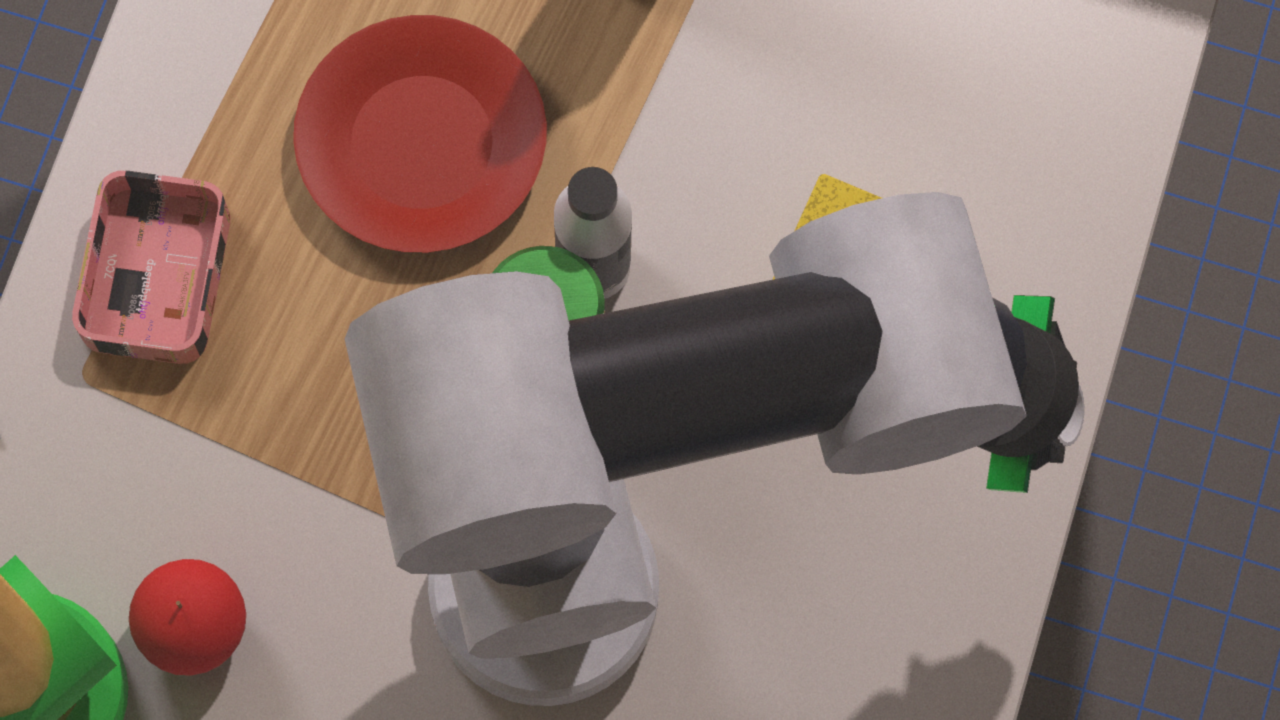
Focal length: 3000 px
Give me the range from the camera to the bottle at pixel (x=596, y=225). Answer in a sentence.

The z-distance from the camera to the bottle at pixel (x=596, y=225) is 5.9ft.

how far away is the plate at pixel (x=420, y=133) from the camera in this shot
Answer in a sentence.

The z-distance from the camera to the plate at pixel (x=420, y=133) is 6.4ft.

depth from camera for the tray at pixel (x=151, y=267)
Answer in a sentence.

Seen from the camera, the tray at pixel (x=151, y=267) lies at a depth of 6.3ft.

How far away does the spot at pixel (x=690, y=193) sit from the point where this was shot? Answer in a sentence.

The image puts the spot at pixel (x=690, y=193) at a depth of 6.4ft.

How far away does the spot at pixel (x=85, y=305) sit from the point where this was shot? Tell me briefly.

The spot at pixel (x=85, y=305) sits 6.3ft from the camera.

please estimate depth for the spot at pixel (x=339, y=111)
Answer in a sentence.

Relative to the camera, the spot at pixel (x=339, y=111) sits at a depth of 6.4ft.

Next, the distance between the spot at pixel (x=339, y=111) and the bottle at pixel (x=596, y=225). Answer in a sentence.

The straight-line distance between the spot at pixel (x=339, y=111) and the bottle at pixel (x=596, y=225) is 0.8ft.

